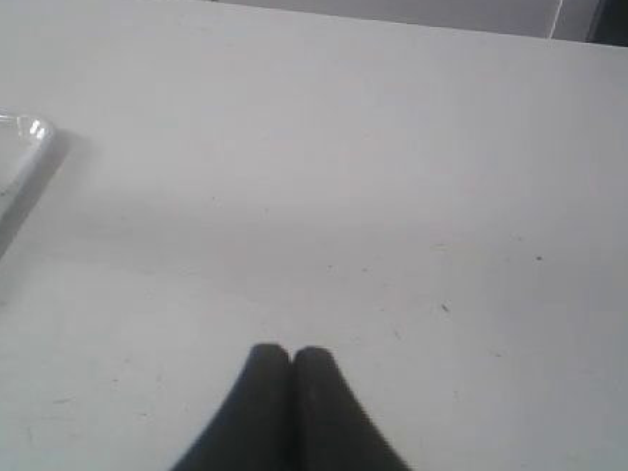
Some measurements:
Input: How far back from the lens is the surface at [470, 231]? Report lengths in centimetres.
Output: Roughly 43.1 cm
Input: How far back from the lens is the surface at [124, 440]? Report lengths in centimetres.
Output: Roughly 29.5 cm
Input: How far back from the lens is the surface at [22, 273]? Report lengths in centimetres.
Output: Roughly 36.9 cm
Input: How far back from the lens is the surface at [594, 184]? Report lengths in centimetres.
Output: Roughly 48.5 cm
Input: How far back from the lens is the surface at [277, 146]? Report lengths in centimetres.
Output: Roughly 49.4 cm
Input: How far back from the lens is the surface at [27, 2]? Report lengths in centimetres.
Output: Roughly 67.3 cm
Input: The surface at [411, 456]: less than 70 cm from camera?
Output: Yes
